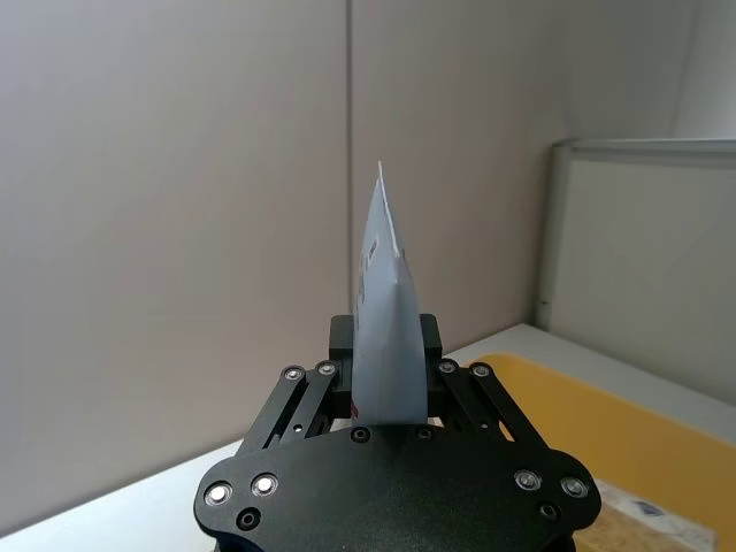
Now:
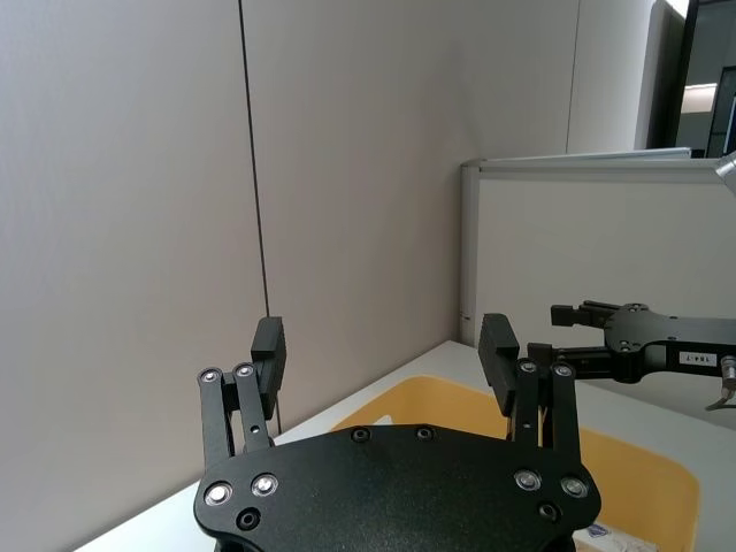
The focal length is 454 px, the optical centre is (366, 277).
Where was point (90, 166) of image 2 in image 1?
[210, 129]
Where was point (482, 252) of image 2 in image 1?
[567, 236]
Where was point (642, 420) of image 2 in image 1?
[732, 424]
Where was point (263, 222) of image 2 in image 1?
[355, 190]
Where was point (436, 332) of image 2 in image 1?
[508, 315]
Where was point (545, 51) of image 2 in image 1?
[658, 23]
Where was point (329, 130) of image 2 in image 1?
[423, 103]
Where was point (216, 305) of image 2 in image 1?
[307, 266]
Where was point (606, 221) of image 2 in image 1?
[711, 209]
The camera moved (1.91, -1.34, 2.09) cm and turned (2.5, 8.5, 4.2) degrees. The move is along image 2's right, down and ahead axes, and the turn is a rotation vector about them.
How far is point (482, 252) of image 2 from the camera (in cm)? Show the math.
Same point in image 1: (567, 236)
Lens distortion: small
Corrected for the turn = (567, 236) rotated by (-2.5, -8.5, -4.2) degrees = (488, 246)
Parallax in x = 488 − 482 = 6 px, too small to triangulate
Depth ≈ 88.0 cm
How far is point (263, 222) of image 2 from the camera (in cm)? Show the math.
Same point in image 1: (355, 190)
Lens distortion: small
Corrected for the turn = (355, 190) rotated by (-2.5, -8.5, -4.2) degrees = (282, 213)
Parallax in x = 282 − 263 = 19 px
Pixels from centre = 282 − 366 = -84 px
Depth = (focal length × move right − pixels from centre × move ahead) / parallax = (454 × 1.91 − (-84) × 2.09) / 19 = (867.14 − (-175.56)) / 19 = 1042.7 / 19 = 54.9 cm
